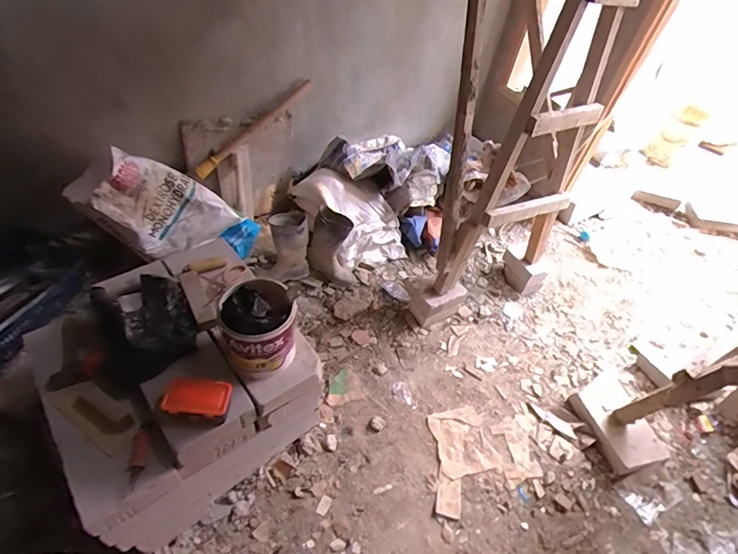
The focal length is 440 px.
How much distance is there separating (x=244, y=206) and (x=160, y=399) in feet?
4.047

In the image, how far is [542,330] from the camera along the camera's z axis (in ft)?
6.487

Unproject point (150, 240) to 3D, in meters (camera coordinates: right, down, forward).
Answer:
(-0.888, -0.150, 1.783)

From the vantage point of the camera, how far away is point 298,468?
1453 mm

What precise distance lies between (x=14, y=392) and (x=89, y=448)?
25.55 inches

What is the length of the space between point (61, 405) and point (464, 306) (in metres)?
1.511

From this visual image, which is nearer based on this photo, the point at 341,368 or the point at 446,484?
the point at 446,484

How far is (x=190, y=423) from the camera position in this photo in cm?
102.3

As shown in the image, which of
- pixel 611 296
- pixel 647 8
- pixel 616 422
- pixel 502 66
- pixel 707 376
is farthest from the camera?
pixel 502 66

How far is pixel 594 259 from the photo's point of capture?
2.346m

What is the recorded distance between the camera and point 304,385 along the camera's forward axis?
117.4 cm

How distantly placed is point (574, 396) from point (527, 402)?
190 mm

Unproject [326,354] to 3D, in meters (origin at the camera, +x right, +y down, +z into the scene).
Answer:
(-0.170, 0.311, 1.771)

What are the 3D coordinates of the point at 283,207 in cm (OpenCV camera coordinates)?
(-44.4, -36.2, 228.5)

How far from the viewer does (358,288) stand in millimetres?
2032

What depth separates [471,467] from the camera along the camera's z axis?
4.977ft

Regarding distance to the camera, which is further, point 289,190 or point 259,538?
point 289,190

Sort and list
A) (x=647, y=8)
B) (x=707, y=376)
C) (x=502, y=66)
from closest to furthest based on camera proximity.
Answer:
(x=707, y=376) < (x=647, y=8) < (x=502, y=66)

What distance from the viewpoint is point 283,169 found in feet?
7.629

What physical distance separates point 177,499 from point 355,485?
0.552 meters

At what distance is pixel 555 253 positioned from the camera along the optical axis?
7.676 feet

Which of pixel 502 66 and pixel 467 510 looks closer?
pixel 467 510

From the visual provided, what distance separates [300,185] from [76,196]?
934 millimetres
